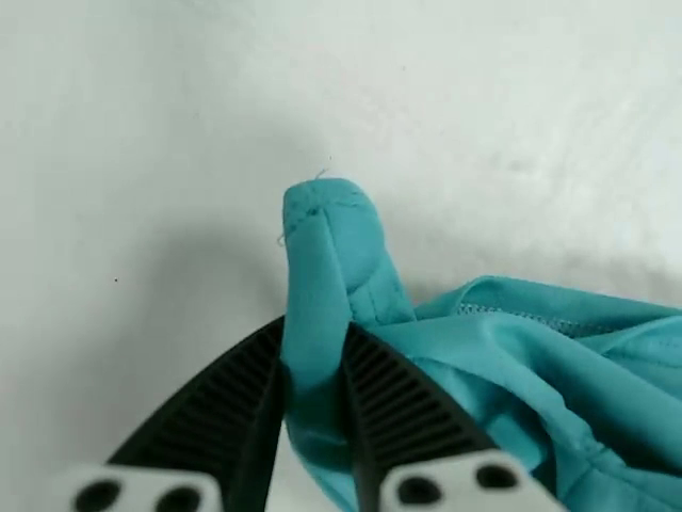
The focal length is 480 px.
From the lens, the teal shirt at (321, 245) is about 12 cm away.
A straight line from the teal shirt at (321, 245) to the point at (565, 289) would be 9 cm long.
How much farther the point at (556, 158) is than the point at (394, 458) from the camera: 11 cm.
